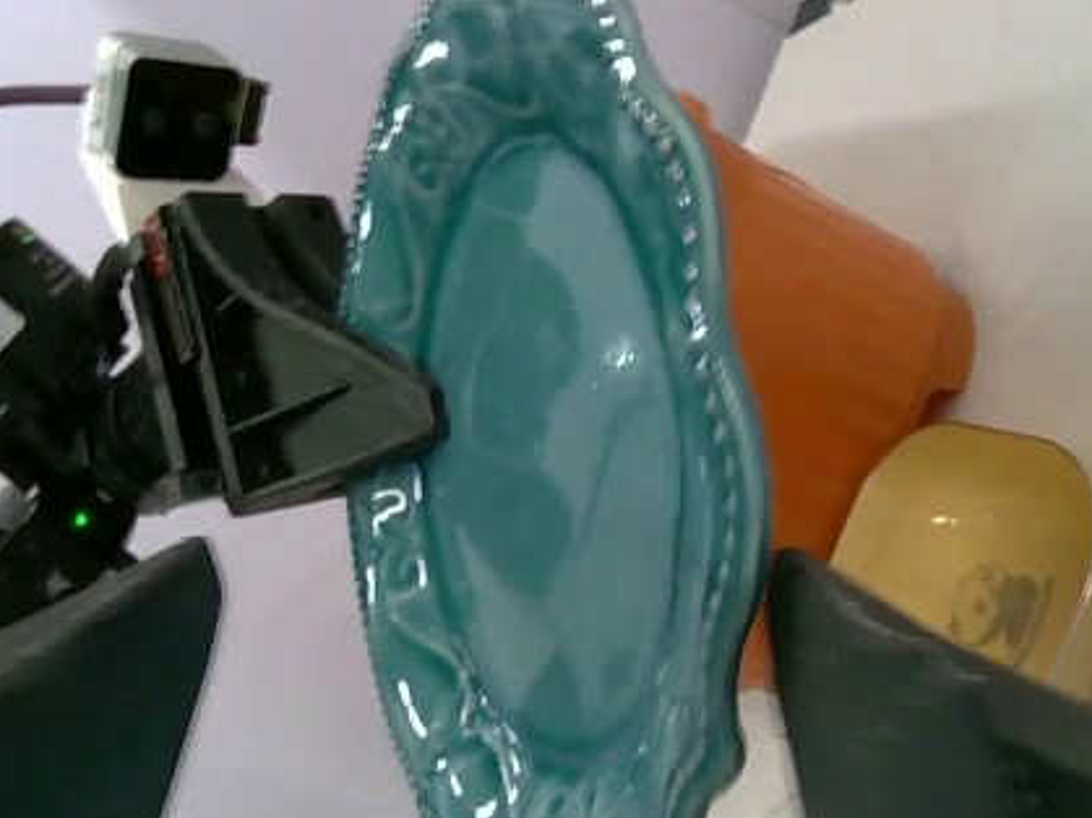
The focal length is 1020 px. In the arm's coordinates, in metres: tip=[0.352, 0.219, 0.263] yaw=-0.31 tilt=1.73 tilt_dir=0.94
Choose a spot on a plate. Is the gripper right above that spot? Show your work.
Plate: at (561, 571)
Spot straight below the gripper: (659, 632)
Error right in the picture ≈ -0.036 m
Error up in the picture ≈ 0.061 m
Picture right, in the arm's axes = (cos(yaw), sin(yaw)) = (cos(-0.31), sin(-0.31)) = (0.952, -0.305)
Picture up, in the arm's axes = (-sin(yaw), cos(yaw)) = (0.305, 0.952)
Move = error right * picture right + error up * picture up = -0.036 * (0.952, -0.305) + 0.061 * (0.305, 0.952) = (-0.016, 0.069) m
Target = tip + move = (0.352, 0.219) + (-0.016, 0.069) = (0.336, 0.288) m
Length of the move = sqrt((-0.016)^2 + 0.069^2) = 0.071 m
Lined up (within 0.02 m)? 0.071 >= 0.02, so no
